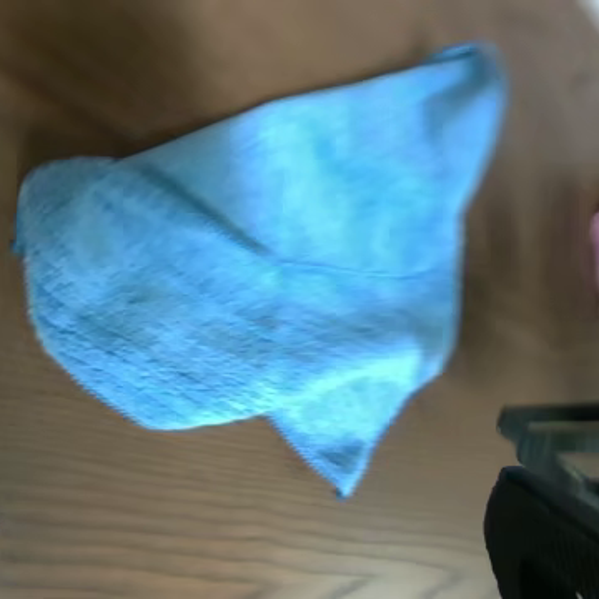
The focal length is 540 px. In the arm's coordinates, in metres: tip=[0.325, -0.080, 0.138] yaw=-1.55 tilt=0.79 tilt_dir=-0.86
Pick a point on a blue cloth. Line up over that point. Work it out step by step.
Blue cloth: at (242, 255)
Going straight down, the gripper lands at: (3, 388)
Gap right in the picture ≈ 0.106 m
Gap up in the picture ≈ 0.058 m
Picture right, in the arm's axes = (cos(yaw), sin(yaw)) = (cos(-1.55), sin(-1.55)) = (0.021, -1.000)
Picture up, in the arm's axes = (-sin(yaw), cos(yaw)) = (1.000, 0.021)
Move = gap right × picture right + gap up × picture up = 0.106 × (0.021, -1.000) + 0.058 × (1.000, 0.021) = (0.060, -0.105) m
New position = tip + move = (0.325, -0.080) + (0.060, -0.105) = (0.385, -0.185) m
Distance to move = √(0.060² + (-0.105)²) = 0.121 m
Lined up before the move (within 0.02 m)? 0.121 ≥ 0.02, so no
